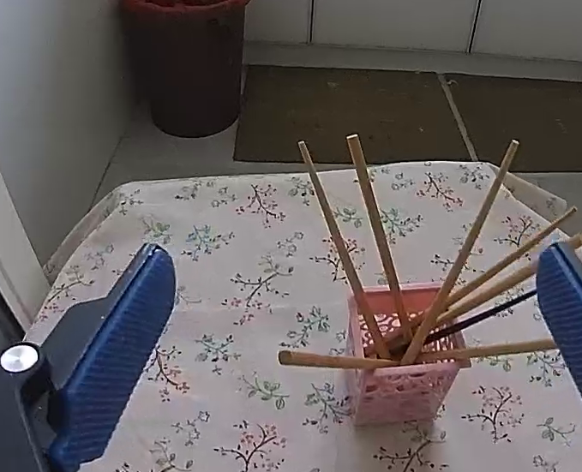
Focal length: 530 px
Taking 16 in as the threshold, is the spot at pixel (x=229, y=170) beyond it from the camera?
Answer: Yes
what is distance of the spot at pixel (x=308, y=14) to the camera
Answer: About 116.5 cm
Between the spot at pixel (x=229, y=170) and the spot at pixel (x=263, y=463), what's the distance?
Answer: About 71.7 cm
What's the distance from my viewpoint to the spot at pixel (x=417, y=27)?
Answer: About 117.8 cm
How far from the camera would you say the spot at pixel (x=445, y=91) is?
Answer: About 124.1 cm
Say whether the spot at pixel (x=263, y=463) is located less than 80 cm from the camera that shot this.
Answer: Yes
